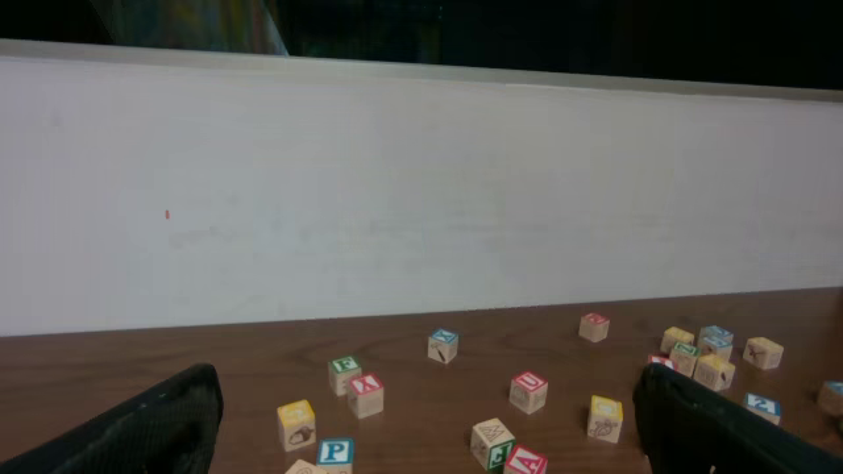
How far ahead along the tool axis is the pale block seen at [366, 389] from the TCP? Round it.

Looks like 27 centimeters.

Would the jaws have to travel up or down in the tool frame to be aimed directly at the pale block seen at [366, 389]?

Shift down.

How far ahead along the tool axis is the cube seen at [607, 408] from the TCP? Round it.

Looks like 25 centimeters.

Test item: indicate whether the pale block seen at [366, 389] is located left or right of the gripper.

Should be left.

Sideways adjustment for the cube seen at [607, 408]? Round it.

Estimate: 19 centimeters to the right.

